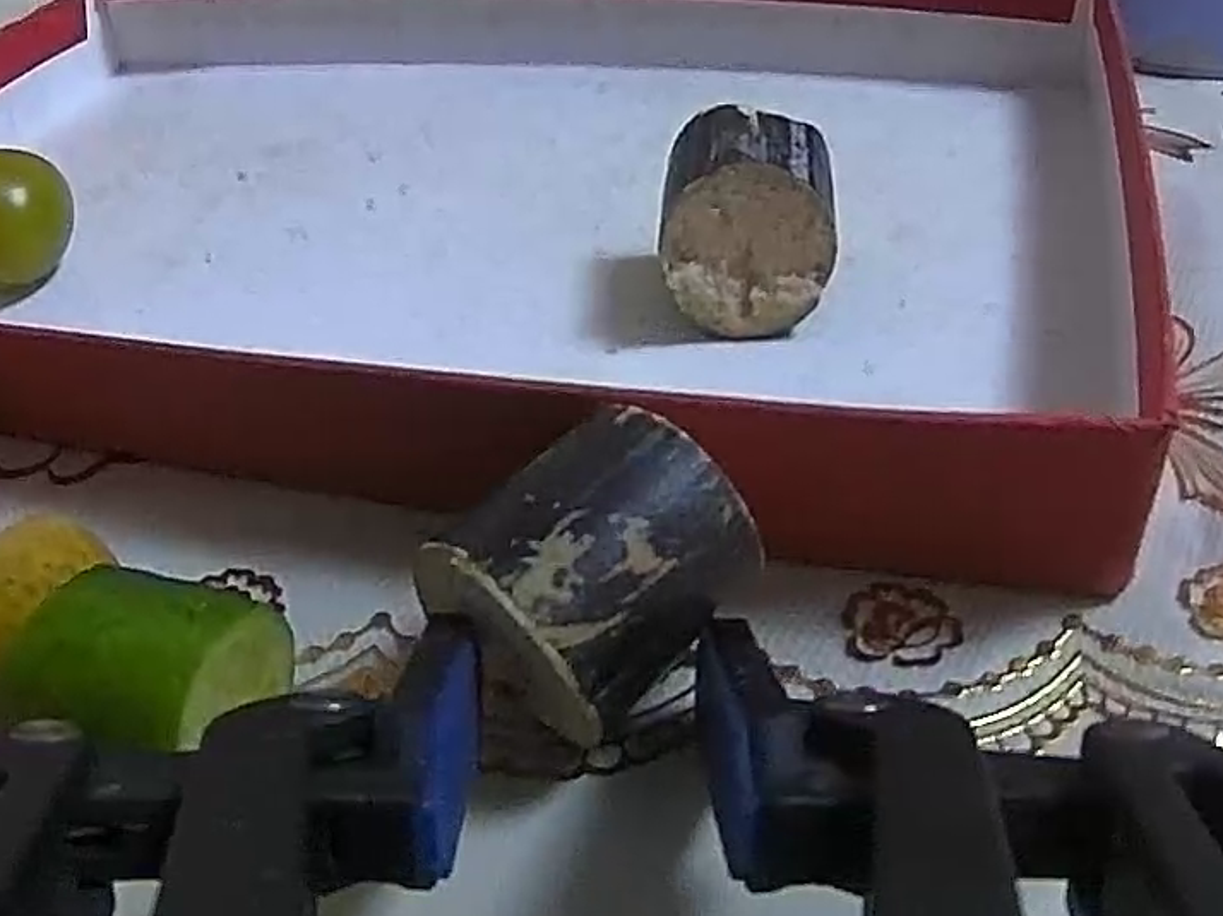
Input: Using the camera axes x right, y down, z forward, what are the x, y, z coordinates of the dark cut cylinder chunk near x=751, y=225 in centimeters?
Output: (2.9, -2.0, 23.1)
